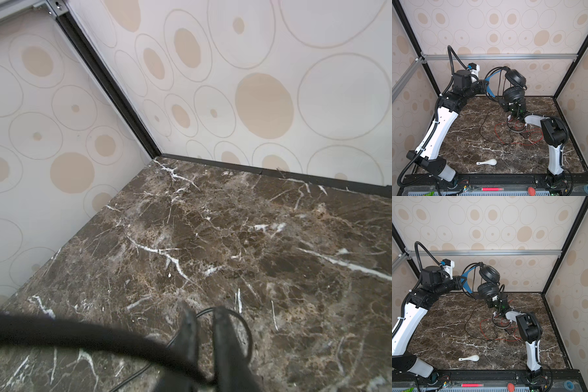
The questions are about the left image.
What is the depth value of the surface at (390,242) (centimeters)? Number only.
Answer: 22
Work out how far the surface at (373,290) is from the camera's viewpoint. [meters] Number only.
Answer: 0.20
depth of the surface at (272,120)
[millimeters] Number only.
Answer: 347
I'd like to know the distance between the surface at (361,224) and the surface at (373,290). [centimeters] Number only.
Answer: 7
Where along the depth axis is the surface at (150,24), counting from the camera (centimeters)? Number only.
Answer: 38
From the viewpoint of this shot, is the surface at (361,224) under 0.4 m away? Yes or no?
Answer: yes
